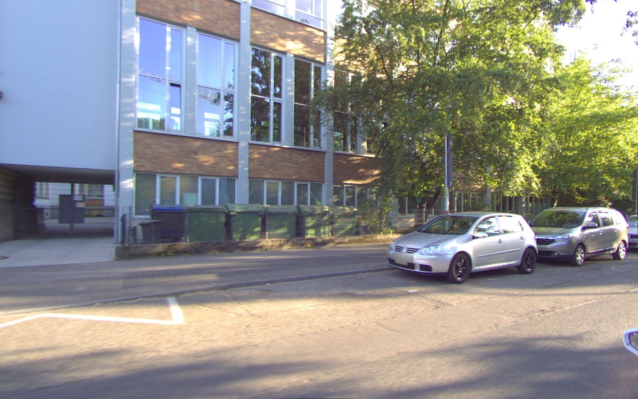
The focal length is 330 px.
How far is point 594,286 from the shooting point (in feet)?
21.3

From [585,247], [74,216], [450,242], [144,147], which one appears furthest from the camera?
[74,216]

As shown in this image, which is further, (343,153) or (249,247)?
(343,153)

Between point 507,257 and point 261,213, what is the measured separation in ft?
24.7

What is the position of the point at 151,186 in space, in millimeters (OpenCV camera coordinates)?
(-6869, -609, 13220)

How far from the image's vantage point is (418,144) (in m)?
12.1

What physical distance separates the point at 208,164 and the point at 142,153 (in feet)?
8.37

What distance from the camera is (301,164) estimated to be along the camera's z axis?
16410mm

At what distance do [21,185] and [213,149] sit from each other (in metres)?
9.41

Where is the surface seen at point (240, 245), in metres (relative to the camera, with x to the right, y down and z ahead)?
(-2.65, 1.35, 10.64)

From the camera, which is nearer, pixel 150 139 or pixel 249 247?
pixel 249 247

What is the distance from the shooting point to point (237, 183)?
1470 cm

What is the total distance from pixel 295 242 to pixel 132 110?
27.0 ft

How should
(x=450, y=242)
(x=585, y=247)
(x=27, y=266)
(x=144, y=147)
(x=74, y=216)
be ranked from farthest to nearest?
1. (x=74, y=216)
2. (x=144, y=147)
3. (x=585, y=247)
4. (x=27, y=266)
5. (x=450, y=242)

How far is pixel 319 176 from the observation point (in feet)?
55.8

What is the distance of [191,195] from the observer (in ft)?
46.1

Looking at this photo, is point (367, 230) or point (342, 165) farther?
point (342, 165)

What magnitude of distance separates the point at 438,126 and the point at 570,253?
511 cm

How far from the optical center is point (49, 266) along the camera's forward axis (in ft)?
25.7

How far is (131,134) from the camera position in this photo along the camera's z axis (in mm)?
12644

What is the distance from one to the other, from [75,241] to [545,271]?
1551 cm

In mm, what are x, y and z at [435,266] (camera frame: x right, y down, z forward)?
(2318, 1257, 6667)

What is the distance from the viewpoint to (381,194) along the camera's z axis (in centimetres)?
1585
